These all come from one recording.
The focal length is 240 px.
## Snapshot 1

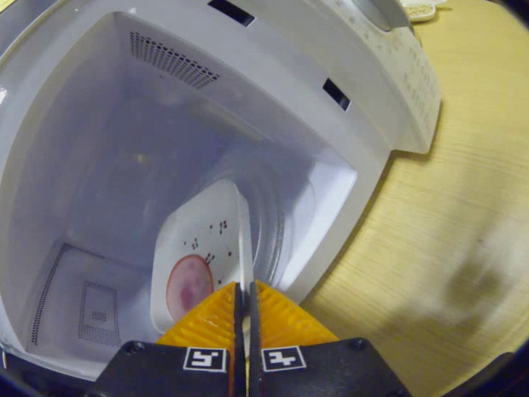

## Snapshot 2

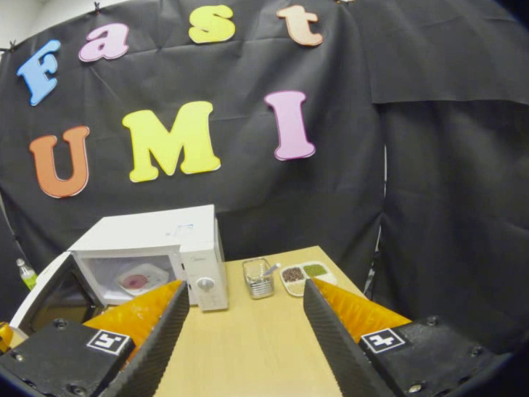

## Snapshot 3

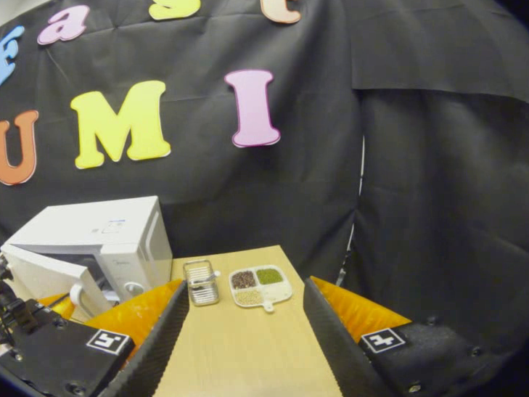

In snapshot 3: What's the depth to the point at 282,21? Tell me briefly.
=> It's about 63.0cm away.
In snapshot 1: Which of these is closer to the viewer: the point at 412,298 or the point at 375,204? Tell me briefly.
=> Pretty sure it's the point at 412,298.
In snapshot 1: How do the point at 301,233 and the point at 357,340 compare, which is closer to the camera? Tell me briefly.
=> The point at 357,340 is closest.
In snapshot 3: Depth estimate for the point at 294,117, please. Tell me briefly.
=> The depth is 77.8cm.
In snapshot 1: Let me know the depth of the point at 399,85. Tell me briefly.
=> Close to 10.5cm.
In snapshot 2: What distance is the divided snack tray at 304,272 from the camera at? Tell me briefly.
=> 70.3cm.
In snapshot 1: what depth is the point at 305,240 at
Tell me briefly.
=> Looks like 15.9cm.
